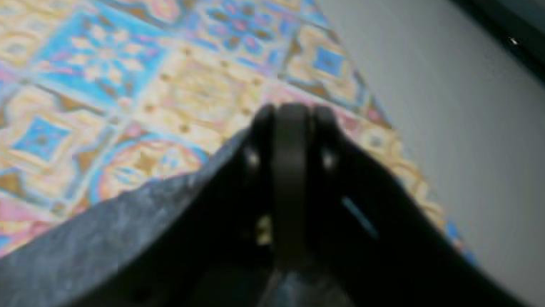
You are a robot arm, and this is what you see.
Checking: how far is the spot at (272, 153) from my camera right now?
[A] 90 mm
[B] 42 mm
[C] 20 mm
A

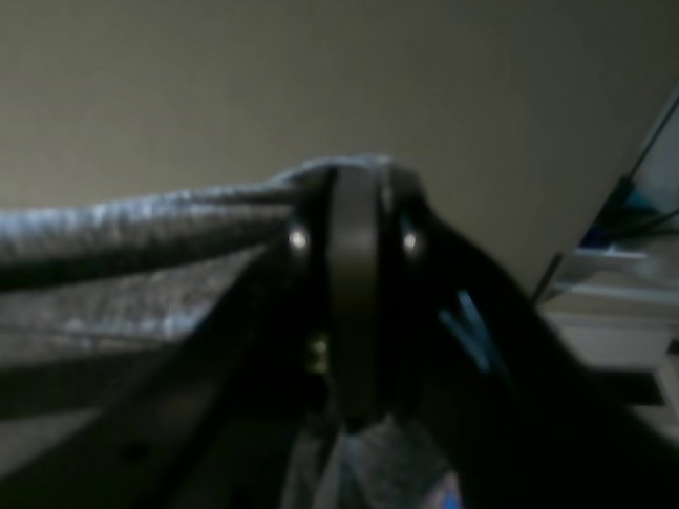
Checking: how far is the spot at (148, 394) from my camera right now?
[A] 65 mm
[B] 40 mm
A

